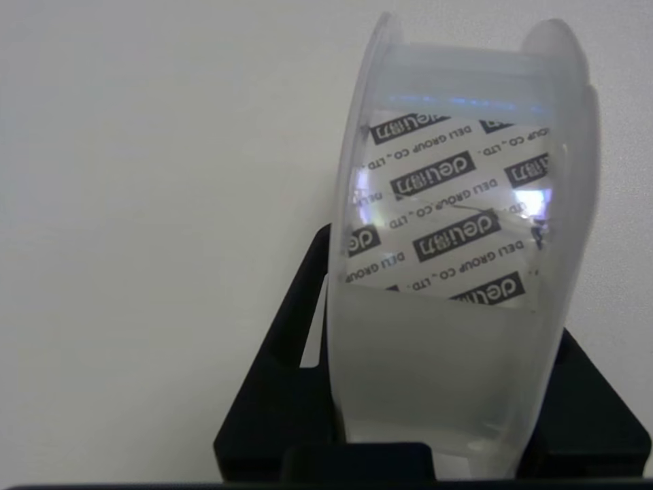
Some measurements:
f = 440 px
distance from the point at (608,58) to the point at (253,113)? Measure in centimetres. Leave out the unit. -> 14.4
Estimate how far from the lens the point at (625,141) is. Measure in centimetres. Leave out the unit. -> 15.6
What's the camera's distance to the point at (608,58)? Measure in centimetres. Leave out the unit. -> 16.1
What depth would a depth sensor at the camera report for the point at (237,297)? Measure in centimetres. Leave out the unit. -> 18.0
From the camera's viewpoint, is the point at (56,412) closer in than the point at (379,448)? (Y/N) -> N
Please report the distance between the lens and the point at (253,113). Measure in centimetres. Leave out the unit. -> 18.8
